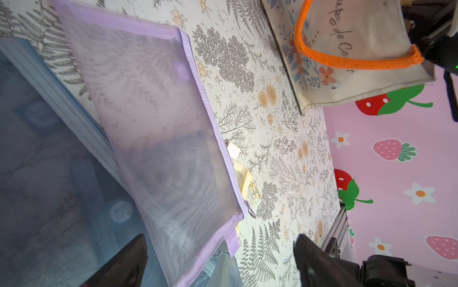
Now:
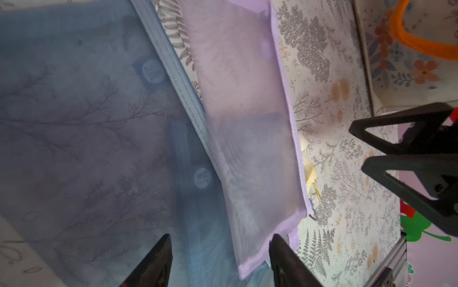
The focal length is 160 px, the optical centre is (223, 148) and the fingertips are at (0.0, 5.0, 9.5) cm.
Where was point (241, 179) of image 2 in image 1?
[168, 201]
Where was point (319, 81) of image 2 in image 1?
[245, 92]
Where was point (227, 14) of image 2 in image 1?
[133, 44]
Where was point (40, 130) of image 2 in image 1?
out of view
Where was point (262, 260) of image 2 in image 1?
[197, 274]
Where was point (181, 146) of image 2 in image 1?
[90, 185]
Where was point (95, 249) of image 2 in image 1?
out of view
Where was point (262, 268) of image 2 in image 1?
[203, 280]
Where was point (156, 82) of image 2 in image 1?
[48, 124]
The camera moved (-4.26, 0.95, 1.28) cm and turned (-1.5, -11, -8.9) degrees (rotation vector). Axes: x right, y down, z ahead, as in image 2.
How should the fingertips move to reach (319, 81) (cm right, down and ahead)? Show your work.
In image 1: (245, 92)
Lens distortion: small
Without the rotation = (245, 92) rotated by (1.5, 11, 8.9) degrees = (287, 91)
Parallax in x = 287 − 319 = -32 px
Pixels from centre = 287 − 223 = 64 px
Depth = (focal length × move right − pixels from centre × move ahead) ÷ parallax = (160 × (-4.26) − 64 × 1.28) ÷ (-32) = (-681.6 − 81.92) ÷ (-32) = -763.52 ÷ (-32) = 23.9 cm
Right of the camera ≈ 14.3 cm
Down from the camera ≈ -9.3 cm
From the fingertips = (right, down, depth) − fingertips = (14.3, -9.3, 23.9) − (0.0, 5.0, 9.5) = (14.3, -14.3, 14.4) cm
Between the fingers? no
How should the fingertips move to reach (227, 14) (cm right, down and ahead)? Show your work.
In image 1: (133, 44)
Lens distortion: small
Without the rotation = (133, 44) rotated by (1.5, 11, 8.9) degrees = (185, 36)
Parallax in x = 185 − 227 = -42 px
Pixels from centre = 185 − 223 = -38 px
Depth = (focal length × move right − pixels from centre × move ahead) ÷ parallax = (160 × (-4.26) − (-38) × 1.28) ÷ (-42) = (-681.6 − (-48.64)) ÷ (-42) = -632.96 ÷ (-42) = 15.1 cm
Right of the camera ≈ 0.3 cm
Down from the camera ≈ -11.8 cm
From the fingertips = (right, down, depth) − fingertips = (0.3, -11.8, 15.1) − (0.0, 5.0, 9.5) = (0.3, -16.8, 5.6) cm
Between the fingers? no
